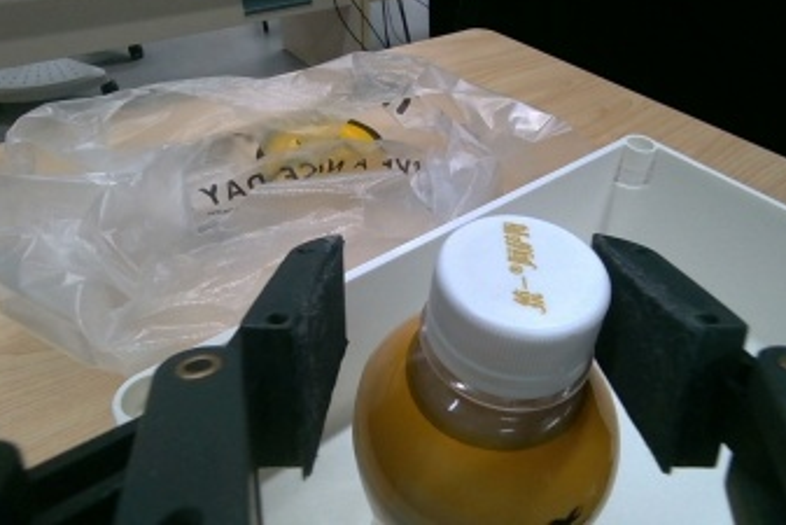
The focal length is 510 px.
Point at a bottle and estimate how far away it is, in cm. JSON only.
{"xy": [486, 437], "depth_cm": 8.1}
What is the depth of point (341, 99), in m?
0.35
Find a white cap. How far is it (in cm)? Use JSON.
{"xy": [521, 290], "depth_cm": 7.7}
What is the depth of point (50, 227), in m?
0.22
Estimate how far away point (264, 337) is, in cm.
7.1
